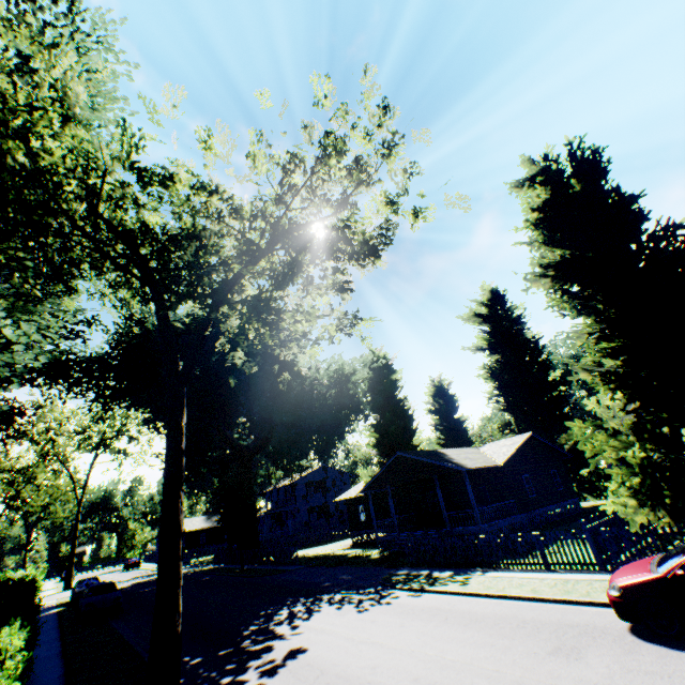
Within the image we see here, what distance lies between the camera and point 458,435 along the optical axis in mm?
41312

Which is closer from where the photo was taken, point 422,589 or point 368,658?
point 368,658

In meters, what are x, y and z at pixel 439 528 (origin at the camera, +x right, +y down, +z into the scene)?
(7.25, 13.90, 25.64)

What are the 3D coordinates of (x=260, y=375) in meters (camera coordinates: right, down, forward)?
(-7.87, 3.14, 32.91)

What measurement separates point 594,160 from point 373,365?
26.3 m

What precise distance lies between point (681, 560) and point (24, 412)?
1401 inches

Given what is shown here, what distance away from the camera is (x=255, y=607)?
612 inches

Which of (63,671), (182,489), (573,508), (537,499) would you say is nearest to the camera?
(182,489)

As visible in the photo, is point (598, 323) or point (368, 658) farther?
point (598, 323)

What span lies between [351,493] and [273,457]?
10.6m

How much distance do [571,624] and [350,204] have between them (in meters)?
11.6

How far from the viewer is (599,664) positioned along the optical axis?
21.0ft

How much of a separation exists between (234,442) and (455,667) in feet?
113

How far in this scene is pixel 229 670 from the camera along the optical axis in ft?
29.8

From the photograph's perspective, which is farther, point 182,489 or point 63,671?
point 63,671

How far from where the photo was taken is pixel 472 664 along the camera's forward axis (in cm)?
720

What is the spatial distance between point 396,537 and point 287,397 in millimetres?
14663

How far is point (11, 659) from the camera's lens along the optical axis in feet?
18.9

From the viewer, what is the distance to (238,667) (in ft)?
30.2

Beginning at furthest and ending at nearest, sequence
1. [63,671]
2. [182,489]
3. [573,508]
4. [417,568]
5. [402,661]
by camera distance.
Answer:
[573,508], [417,568], [63,671], [402,661], [182,489]

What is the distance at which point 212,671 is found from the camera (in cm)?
923

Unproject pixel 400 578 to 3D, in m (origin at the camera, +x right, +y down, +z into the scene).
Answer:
(2.68, 10.85, 15.74)

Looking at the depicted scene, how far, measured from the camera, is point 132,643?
12789mm
